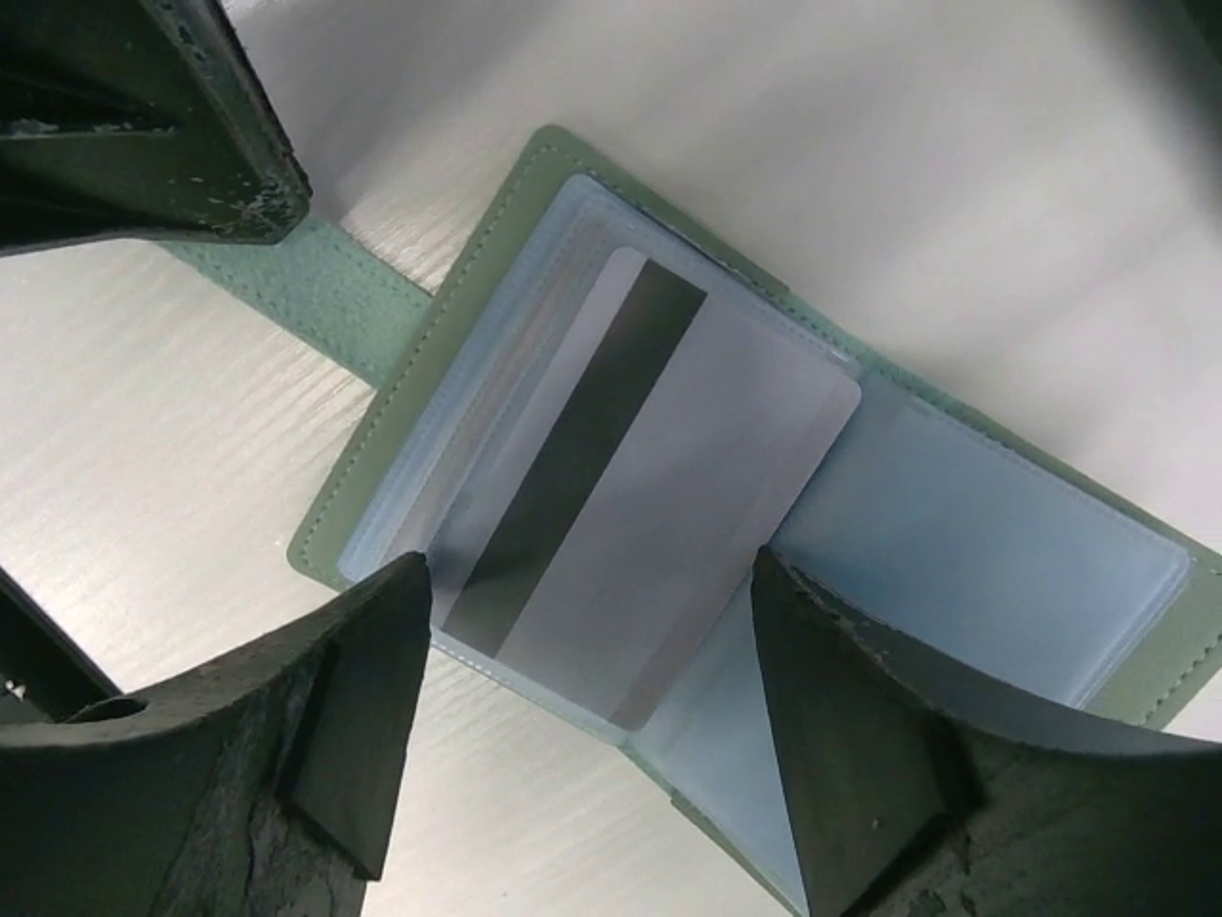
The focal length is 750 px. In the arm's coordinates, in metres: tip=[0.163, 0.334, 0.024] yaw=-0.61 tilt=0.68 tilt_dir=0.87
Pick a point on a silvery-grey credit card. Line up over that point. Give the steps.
Silvery-grey credit card: pixel (634, 476)
Where the gripper would land: (591, 560)
Error right in the picture ≈ 0.009 m
Error up in the picture ≈ 0.017 m
Picture right, in the arm's axes = (cos(yaw), sin(yaw)) = (cos(-0.61), sin(-0.61)) = (0.820, -0.573)
Picture up, in the arm's axes = (-sin(yaw), cos(yaw)) = (0.573, 0.820)
Move = error right × picture right + error up × picture up = 0.009 × (0.820, -0.573) + 0.017 × (0.573, 0.820) = (0.017, 0.009) m
Goal = tip + move = (0.163, 0.334) + (0.017, 0.009) = (0.180, 0.343) m
Length of the move = √(0.017² + 0.009²) = 0.019 m
Lined up before the move (within 0.02 m)? 0.019 < 0.02, so yes
